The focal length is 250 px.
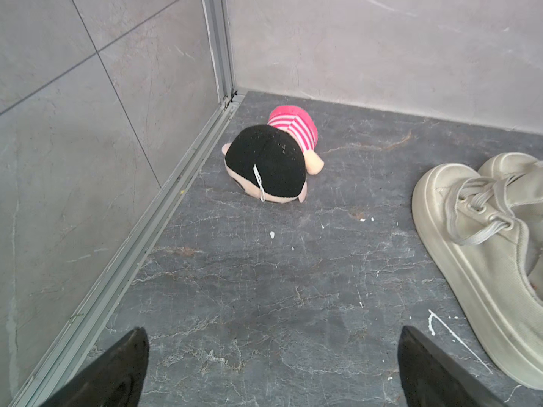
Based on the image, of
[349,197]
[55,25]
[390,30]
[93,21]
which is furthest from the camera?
[390,30]

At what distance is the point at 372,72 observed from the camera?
0.51 m

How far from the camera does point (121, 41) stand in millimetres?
324

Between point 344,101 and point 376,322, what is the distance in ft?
1.43

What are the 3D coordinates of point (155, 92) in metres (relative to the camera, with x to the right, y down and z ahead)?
(-0.183, -0.165, 0.401)

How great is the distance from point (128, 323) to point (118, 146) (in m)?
0.22

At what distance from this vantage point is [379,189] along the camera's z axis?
39.3 cm

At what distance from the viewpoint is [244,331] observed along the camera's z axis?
0.28 metres

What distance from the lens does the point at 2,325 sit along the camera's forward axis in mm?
257

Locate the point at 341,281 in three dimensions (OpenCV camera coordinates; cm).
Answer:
(8.4, 8.8, 30.7)

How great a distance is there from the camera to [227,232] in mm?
351

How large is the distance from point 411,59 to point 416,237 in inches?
12.90

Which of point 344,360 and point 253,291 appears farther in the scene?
point 253,291

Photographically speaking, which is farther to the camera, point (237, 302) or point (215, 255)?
point (215, 255)

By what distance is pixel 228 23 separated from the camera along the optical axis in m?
0.52

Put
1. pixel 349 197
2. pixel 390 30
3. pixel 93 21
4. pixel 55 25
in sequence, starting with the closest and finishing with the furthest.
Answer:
pixel 55 25 → pixel 93 21 → pixel 349 197 → pixel 390 30

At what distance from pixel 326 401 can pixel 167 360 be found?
0.529 feet

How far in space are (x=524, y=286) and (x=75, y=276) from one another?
0.48 meters

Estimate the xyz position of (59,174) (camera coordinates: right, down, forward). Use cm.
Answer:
(-23.3, -2.9, 27.9)

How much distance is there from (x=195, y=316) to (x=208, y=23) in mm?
505

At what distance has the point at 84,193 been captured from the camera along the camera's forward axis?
314 mm

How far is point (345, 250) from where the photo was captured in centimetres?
33.2

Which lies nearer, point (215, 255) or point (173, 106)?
point (215, 255)
